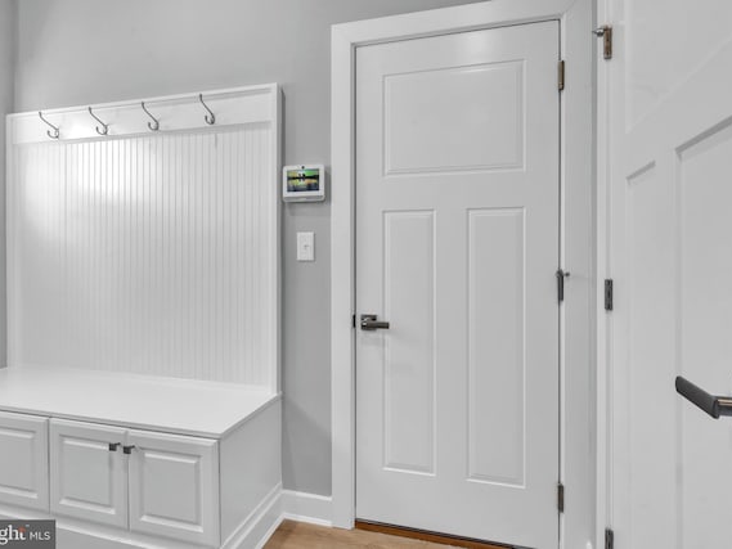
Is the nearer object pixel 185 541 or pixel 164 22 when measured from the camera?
pixel 185 541

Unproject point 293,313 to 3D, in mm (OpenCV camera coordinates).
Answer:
(-331, 179, 1883)

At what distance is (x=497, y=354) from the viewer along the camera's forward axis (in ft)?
5.32

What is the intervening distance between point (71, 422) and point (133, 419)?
276 mm

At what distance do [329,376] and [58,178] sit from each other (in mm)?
1841

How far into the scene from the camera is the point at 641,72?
1023mm

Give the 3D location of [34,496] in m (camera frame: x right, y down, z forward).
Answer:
(-1.35, 0.91, 1.70)

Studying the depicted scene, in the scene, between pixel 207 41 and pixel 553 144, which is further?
pixel 207 41

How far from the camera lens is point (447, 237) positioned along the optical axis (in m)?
1.68

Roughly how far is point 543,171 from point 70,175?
2.38 m

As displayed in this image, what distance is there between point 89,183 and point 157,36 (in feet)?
2.73

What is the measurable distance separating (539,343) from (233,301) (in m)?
1.37

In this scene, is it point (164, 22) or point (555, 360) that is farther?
point (164, 22)

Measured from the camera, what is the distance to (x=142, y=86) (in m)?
2.11

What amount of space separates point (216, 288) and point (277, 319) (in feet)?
1.17

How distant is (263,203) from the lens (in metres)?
1.90

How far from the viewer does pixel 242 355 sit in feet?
6.33

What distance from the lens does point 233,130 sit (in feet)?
6.34

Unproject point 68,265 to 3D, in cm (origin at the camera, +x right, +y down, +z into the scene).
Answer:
(-159, -5, 222)

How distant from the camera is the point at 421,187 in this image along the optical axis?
5.60ft

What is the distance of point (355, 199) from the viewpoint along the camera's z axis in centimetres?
181
